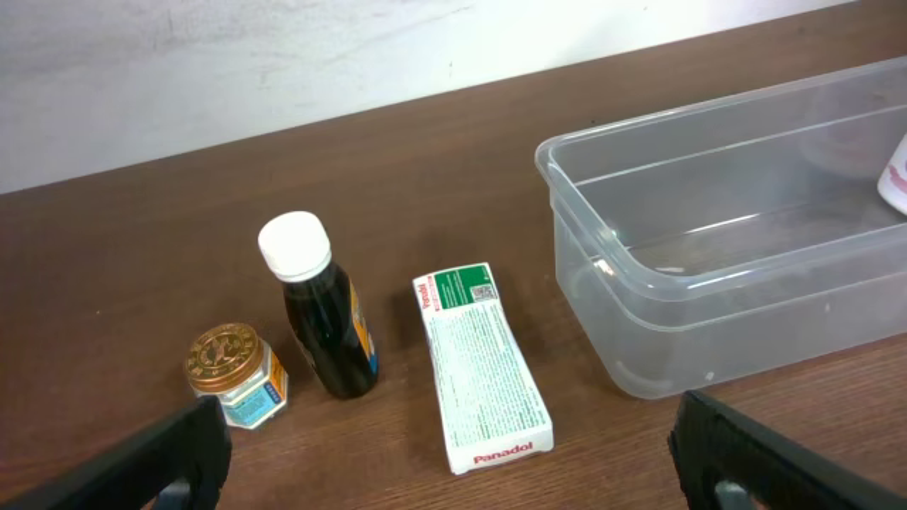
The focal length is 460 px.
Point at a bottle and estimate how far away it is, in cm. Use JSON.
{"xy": [319, 292], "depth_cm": 22.1}
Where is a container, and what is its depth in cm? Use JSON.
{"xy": [731, 233], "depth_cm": 33.2}
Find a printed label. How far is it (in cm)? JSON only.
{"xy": [363, 333], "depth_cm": 25.6}
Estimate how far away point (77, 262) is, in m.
0.418
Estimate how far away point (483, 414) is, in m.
0.224
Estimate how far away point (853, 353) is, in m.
0.252
